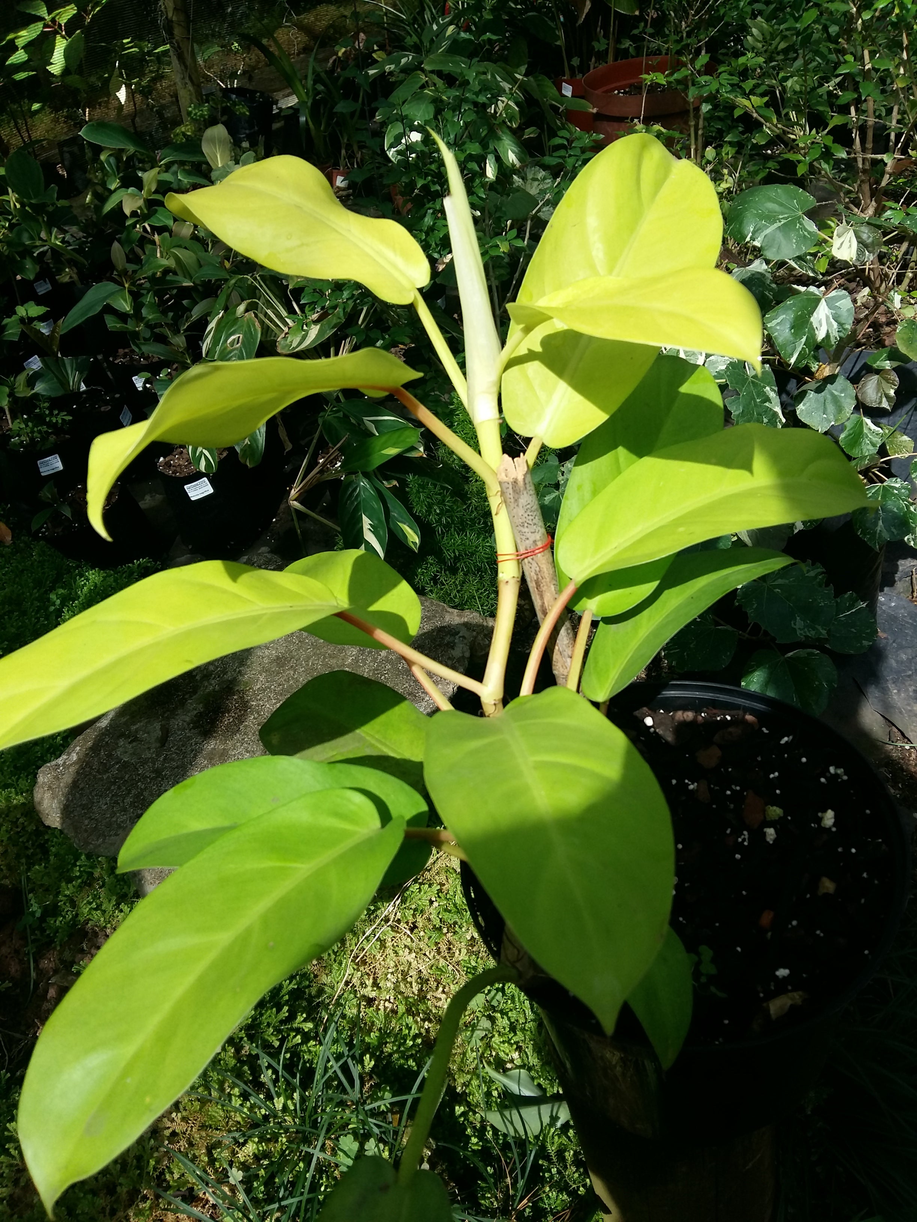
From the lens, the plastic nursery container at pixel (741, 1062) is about 638 mm away.
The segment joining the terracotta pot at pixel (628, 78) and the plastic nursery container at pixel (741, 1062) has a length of 1934 mm.
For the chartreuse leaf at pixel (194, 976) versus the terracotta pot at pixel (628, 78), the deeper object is the terracotta pot.
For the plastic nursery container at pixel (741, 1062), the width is 270 mm.
